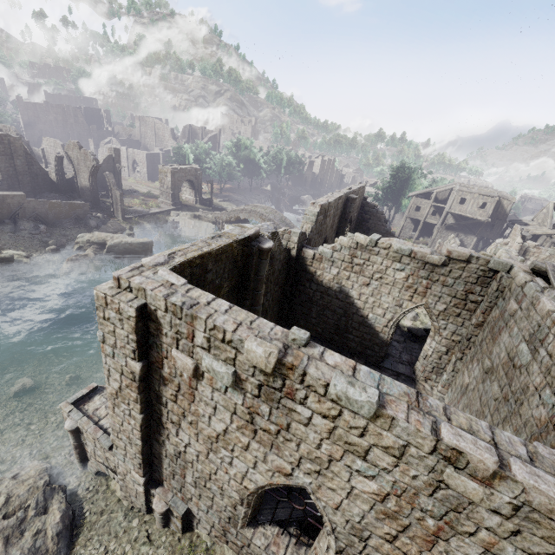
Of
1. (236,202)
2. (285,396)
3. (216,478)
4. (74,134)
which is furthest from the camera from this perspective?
(74,134)

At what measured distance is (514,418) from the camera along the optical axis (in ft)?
24.9

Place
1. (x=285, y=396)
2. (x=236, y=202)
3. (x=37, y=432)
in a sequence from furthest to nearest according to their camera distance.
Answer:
(x=236, y=202)
(x=37, y=432)
(x=285, y=396)

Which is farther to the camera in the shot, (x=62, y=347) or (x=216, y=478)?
(x=62, y=347)

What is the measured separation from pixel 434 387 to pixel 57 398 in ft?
63.5

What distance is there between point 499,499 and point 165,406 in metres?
6.53

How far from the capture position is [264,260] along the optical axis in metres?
10.1

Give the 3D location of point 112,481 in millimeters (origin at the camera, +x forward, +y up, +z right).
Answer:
(10445, -7687, -6218)

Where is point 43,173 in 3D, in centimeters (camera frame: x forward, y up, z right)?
(3688, 1389, -3106)

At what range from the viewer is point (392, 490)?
4457 millimetres

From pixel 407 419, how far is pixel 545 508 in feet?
5.63

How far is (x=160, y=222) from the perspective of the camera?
4078cm

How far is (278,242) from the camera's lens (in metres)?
12.5

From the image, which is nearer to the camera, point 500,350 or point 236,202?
point 500,350

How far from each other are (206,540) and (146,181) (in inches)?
2524

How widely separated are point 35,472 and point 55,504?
201 cm

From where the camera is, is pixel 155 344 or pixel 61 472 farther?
pixel 61 472

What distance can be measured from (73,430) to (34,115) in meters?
90.2

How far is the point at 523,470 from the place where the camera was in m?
3.41

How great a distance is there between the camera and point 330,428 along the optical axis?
4.56 metres

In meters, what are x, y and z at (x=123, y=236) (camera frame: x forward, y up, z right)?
(29.00, 4.30, -16.09)

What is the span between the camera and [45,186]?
37.5 meters

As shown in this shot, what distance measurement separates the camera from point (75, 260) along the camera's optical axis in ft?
85.4
